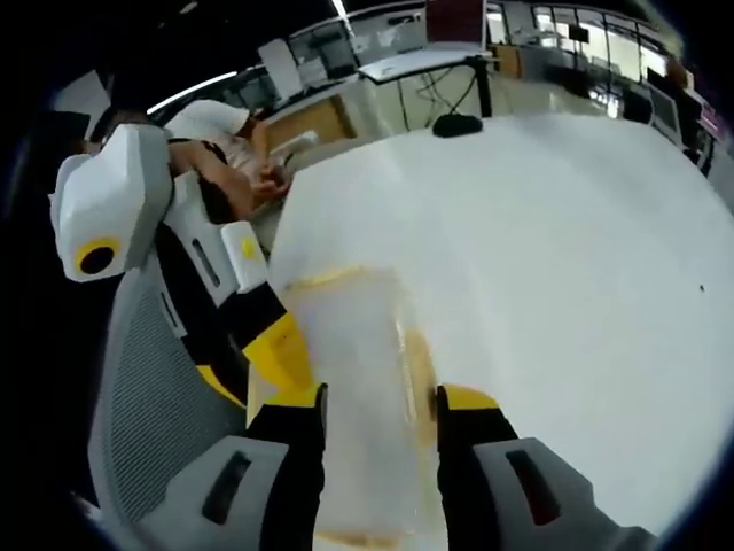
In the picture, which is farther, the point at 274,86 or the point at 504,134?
the point at 274,86

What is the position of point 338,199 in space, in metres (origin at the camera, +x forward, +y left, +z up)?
(0.357, 0.059, 0.123)

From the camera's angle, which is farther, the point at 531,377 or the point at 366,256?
the point at 366,256

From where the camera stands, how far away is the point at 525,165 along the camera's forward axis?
0.279 metres

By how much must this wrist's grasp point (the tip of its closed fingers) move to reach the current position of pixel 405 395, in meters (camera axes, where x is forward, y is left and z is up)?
(0.047, -0.011, -0.036)

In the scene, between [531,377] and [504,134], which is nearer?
[531,377]

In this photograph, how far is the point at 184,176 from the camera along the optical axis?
0.075m

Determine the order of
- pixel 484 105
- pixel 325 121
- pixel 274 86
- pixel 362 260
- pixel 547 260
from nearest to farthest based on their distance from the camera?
pixel 547 260, pixel 362 260, pixel 484 105, pixel 325 121, pixel 274 86

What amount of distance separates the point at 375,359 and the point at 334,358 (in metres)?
0.040

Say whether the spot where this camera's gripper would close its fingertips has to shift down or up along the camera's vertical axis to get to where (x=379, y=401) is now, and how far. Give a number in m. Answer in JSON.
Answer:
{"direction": "down", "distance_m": 0.043}

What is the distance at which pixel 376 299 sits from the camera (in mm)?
233

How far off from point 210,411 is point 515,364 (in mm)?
312

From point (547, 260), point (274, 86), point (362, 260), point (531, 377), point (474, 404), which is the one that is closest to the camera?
point (474, 404)

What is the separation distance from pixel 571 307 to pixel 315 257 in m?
0.285

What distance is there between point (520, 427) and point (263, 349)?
6.96 inches

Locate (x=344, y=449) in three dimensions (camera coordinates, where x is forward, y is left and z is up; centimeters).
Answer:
(16.1, 2.7, -13.9)

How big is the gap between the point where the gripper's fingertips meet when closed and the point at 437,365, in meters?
0.066

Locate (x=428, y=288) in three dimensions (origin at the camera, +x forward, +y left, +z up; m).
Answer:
(0.222, -0.047, -0.009)

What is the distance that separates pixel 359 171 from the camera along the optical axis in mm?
390

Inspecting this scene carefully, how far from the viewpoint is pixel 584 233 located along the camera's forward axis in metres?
0.193

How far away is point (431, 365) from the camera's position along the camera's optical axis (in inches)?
7.16

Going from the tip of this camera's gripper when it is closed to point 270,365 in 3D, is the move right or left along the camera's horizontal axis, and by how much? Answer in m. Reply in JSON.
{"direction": "left", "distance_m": 0.061}

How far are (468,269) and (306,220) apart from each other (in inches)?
9.70

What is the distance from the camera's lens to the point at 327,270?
277mm

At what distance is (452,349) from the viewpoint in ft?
0.603

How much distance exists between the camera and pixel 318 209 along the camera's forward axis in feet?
1.179

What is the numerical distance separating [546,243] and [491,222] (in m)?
0.067
